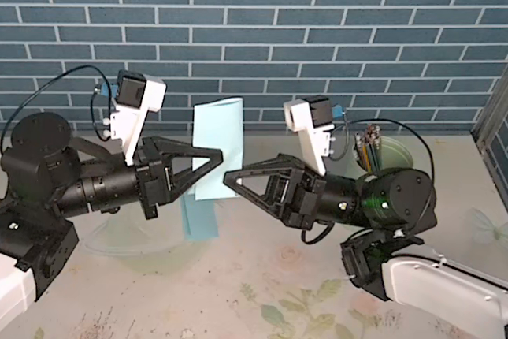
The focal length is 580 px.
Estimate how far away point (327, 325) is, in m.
0.96
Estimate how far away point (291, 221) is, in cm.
65.1
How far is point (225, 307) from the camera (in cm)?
98.2
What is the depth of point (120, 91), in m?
0.58
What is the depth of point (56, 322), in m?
0.96
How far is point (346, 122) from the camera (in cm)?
67.0
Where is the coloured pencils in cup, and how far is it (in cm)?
(366, 144), 98.1 cm
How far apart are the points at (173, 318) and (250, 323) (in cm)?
12.7
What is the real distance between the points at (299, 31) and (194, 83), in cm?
22.6
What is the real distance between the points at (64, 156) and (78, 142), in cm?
1.8
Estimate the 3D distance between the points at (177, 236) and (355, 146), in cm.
35.3
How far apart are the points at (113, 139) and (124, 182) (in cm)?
4.7
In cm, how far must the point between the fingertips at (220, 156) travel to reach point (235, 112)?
5.2
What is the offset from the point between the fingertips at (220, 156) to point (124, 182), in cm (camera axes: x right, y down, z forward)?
-10.2, 2.9, -4.1
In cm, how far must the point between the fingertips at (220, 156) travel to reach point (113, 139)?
12.2
